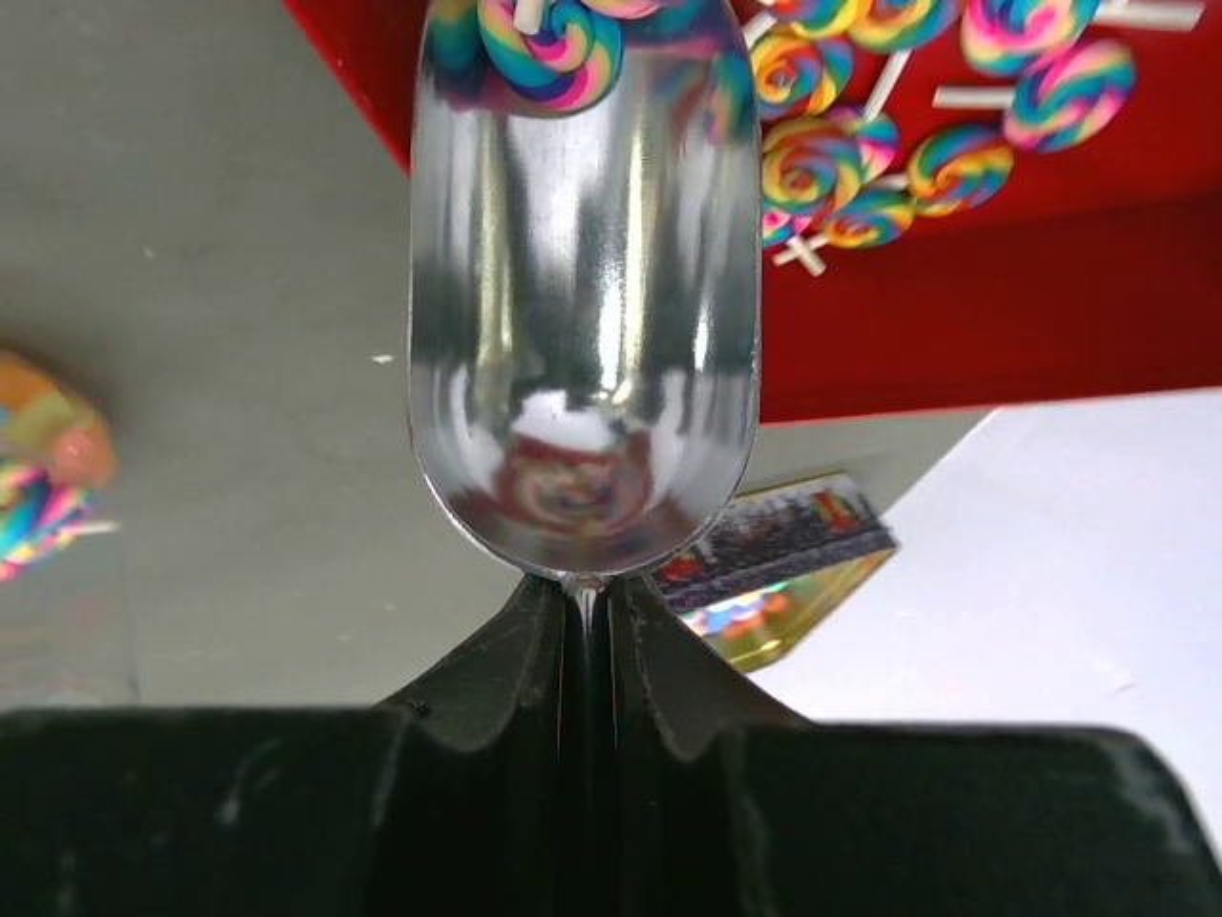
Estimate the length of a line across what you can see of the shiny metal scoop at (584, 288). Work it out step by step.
Real size ≈ 6.7 cm
Opposite edges: (584, 111), (584, 574)
Size in the image = 574 - 111 = 463 px
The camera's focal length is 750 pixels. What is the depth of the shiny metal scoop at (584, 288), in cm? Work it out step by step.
Distance = focal length · real size / size in the image = 750 · 6.7 / 463 = 10.9 cm
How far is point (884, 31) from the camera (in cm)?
14.9
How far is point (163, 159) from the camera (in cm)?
15.7
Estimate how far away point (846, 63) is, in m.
0.157
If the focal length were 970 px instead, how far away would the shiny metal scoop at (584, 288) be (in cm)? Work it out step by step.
Distance = focal length · real size / size in the image = 970 · 6.7 / 463 = 14.0 cm
